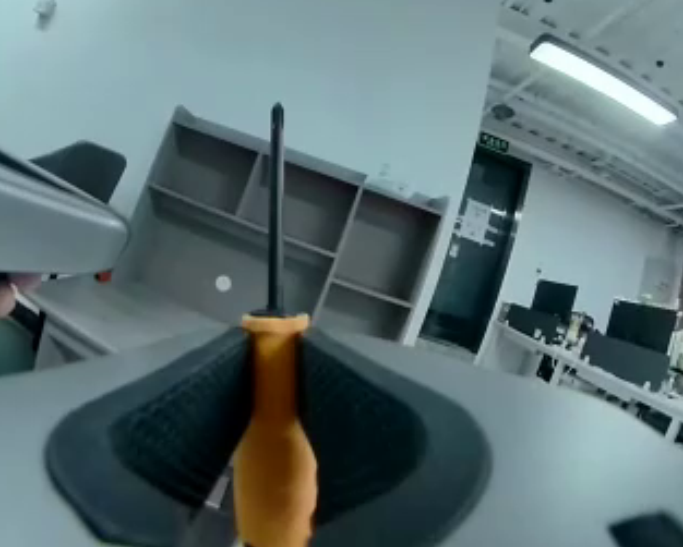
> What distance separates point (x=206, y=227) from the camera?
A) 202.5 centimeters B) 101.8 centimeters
B) 101.8 centimeters
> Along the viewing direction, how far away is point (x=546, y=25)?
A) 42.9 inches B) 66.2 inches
B) 66.2 inches
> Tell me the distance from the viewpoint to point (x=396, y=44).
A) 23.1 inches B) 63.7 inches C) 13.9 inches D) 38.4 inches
D) 38.4 inches
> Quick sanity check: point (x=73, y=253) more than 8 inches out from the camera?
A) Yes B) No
B) No
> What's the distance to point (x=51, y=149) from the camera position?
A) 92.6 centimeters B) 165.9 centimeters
A) 92.6 centimeters
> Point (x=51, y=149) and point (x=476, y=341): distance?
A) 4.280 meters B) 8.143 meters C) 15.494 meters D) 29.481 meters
A) 4.280 meters
